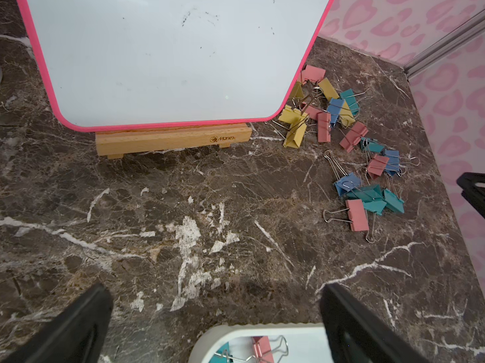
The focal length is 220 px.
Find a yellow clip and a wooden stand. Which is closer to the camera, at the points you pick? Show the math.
Yellow clip: pixel (328, 89), depth ≈ 46.0 cm
Wooden stand: pixel (115, 143), depth ≈ 23.4 cm
Depths: 23.4 < 46.0
Closer to the camera: wooden stand
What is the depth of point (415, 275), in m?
0.409
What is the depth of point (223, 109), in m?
0.282
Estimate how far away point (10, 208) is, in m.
0.234
